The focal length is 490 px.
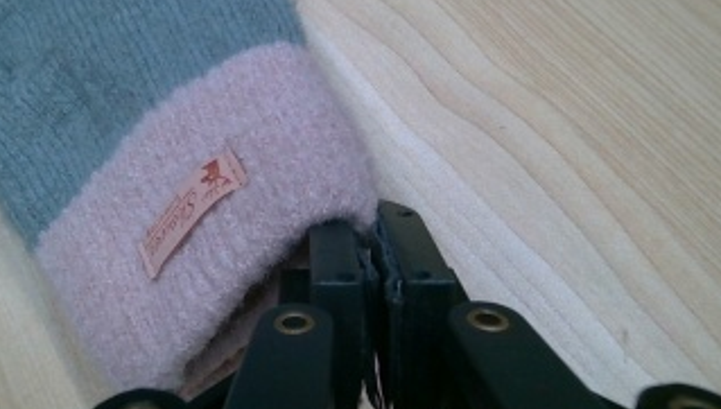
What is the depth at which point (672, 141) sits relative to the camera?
181 millimetres

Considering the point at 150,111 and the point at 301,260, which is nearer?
the point at 301,260

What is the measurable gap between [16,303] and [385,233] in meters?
0.12

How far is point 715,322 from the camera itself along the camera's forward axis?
0.16 meters

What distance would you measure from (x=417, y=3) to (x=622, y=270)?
0.397ft

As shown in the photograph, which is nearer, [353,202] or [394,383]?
[394,383]

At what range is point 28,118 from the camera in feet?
0.48

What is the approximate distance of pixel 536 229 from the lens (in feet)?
0.54

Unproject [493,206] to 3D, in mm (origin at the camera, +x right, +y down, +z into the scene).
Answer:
(43, 1, 166)

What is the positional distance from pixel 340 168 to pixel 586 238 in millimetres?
99

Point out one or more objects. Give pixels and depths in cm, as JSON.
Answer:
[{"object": "small label", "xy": [193, 209], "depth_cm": 10.7}]

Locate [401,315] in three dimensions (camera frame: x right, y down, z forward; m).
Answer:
(0.006, 0.017, 0.076)

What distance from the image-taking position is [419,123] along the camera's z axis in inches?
6.89

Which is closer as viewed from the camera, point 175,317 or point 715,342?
point 175,317

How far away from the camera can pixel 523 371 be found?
61mm

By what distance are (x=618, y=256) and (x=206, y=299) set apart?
130 millimetres

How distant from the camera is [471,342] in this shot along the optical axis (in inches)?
2.61

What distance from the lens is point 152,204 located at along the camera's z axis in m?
0.11
